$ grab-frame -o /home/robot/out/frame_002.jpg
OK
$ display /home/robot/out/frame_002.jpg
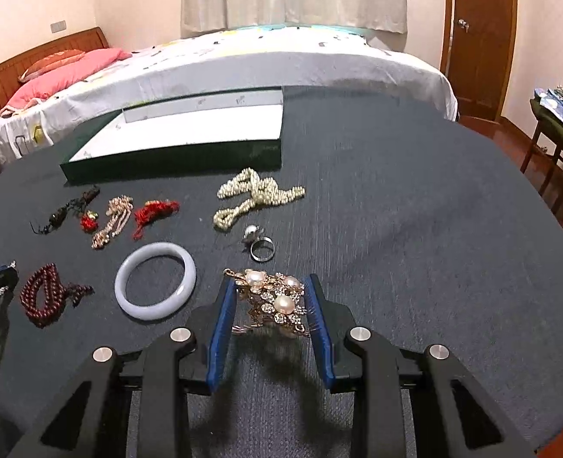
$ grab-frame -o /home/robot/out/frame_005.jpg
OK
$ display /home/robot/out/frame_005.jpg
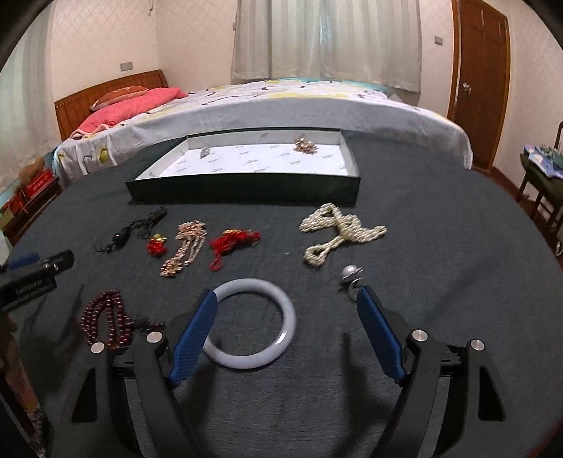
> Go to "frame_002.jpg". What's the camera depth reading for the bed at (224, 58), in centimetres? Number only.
53.7
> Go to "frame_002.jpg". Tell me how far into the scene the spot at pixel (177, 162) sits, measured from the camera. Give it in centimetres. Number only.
28.3
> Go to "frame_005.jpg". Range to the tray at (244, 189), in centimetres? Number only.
25.1
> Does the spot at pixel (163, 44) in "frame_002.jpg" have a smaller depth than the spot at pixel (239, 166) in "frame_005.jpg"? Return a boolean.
false
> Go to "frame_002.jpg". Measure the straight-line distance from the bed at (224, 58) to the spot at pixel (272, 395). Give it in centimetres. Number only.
66.3
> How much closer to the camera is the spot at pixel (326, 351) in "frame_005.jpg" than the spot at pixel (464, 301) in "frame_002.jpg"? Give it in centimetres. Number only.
3.7
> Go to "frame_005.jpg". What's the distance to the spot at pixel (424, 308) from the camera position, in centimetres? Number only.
13.7
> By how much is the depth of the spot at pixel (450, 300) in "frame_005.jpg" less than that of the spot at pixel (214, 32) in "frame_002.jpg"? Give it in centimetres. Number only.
140.0
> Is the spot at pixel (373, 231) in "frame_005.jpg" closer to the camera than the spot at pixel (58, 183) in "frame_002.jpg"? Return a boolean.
true
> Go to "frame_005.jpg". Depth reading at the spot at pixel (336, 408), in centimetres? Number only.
9.4
